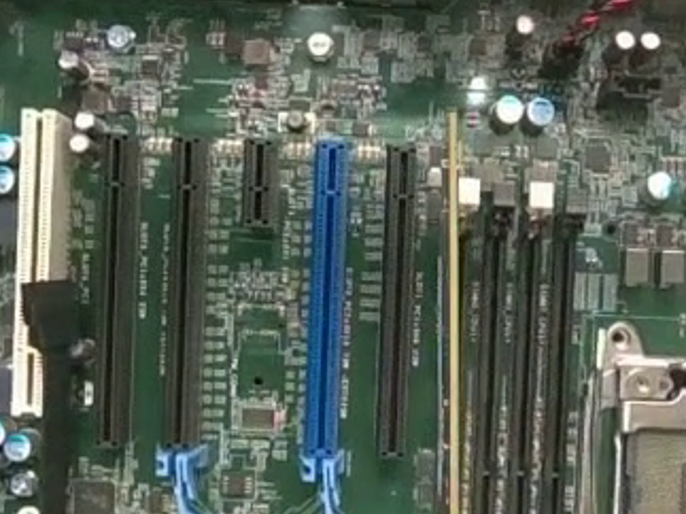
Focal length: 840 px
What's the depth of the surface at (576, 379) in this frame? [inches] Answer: 9.6
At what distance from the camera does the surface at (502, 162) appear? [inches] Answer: 9.8
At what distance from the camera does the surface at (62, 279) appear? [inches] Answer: 9.3
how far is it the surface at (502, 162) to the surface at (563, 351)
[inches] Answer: 2.3
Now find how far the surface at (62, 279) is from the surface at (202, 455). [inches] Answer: 2.5
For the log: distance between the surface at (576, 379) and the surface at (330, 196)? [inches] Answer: 3.6
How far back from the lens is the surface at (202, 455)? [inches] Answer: 9.7
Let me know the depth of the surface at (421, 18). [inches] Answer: 10.0
